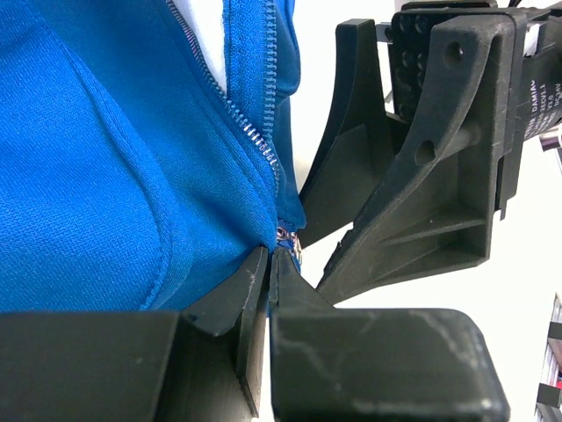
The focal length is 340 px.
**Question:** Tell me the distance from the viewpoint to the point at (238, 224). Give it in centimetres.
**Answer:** The point at (238, 224) sits 13.6 centimetres from the camera.

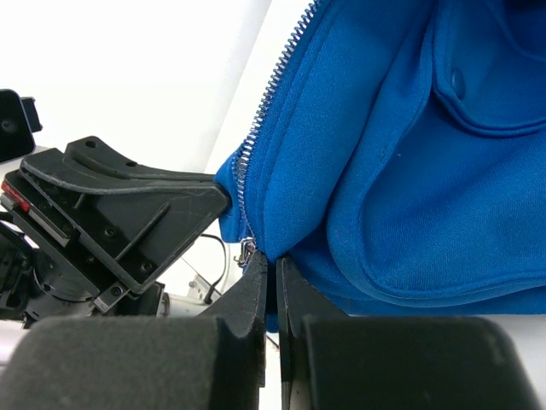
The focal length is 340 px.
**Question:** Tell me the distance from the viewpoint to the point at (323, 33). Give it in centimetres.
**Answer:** The point at (323, 33) sits 11.5 centimetres from the camera.

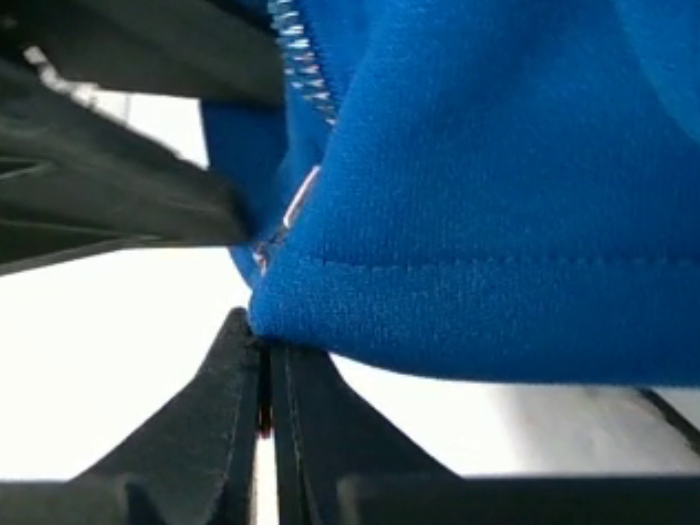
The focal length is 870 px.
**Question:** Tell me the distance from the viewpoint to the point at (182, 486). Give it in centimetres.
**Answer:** The point at (182, 486) sits 7.7 centimetres from the camera.

